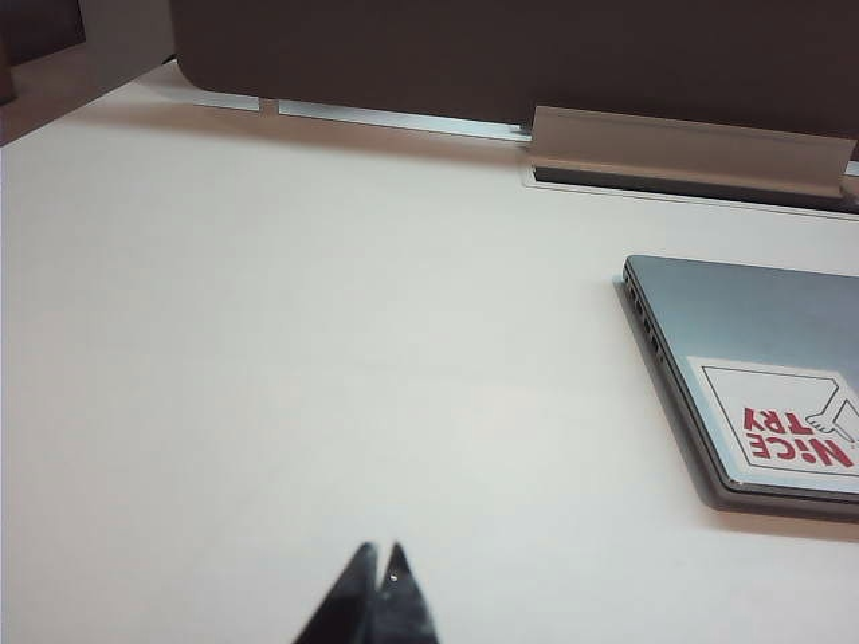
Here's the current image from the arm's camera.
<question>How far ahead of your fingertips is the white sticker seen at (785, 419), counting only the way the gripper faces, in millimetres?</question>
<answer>Approx. 192 mm</answer>
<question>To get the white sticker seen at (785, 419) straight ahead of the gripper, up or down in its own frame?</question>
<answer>Down</answer>
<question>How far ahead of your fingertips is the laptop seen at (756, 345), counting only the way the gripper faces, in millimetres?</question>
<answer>Approx. 259 mm</answer>
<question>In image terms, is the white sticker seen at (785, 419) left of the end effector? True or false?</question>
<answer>False</answer>
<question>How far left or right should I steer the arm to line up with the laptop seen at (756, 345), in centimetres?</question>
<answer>Right: 20.0 cm</answer>
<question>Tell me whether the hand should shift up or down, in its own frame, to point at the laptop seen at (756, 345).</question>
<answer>Down</answer>
